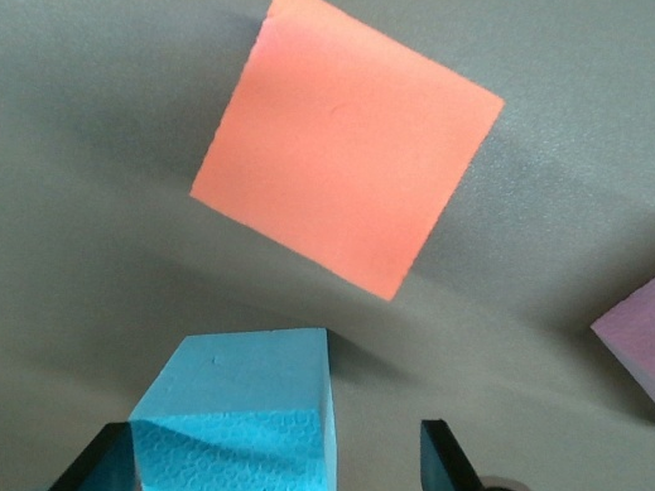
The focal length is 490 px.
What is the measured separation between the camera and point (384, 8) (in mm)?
170

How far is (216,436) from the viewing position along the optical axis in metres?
0.14

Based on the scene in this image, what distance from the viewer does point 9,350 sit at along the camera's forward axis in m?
0.21

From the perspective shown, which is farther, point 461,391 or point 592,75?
point 461,391

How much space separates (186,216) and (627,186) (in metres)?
0.17

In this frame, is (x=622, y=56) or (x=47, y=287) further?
(x=47, y=287)

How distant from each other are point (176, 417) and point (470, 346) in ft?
0.39

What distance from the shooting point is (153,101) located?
179 millimetres

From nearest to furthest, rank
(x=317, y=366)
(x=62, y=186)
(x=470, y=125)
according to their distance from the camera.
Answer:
(x=470, y=125) → (x=317, y=366) → (x=62, y=186)

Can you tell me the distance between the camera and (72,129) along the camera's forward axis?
7.19 inches

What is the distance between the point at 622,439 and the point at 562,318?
0.204 ft

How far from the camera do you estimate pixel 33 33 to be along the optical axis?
17.5cm

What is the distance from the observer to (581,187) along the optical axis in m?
0.18

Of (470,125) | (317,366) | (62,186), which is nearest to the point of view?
(470,125)

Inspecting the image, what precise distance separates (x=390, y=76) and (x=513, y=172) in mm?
83

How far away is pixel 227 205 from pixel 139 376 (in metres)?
0.12

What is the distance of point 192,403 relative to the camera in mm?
143

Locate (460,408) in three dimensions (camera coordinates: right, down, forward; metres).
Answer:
(0.055, 0.068, 0.205)

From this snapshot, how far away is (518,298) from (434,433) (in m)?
0.08

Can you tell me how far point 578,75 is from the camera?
174 mm

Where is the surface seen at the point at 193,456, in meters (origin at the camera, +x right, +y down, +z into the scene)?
(-0.038, 0.060, 0.137)

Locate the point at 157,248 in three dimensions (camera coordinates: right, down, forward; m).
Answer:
(-0.068, 0.001, 0.193)

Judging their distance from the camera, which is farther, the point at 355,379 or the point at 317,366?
the point at 355,379
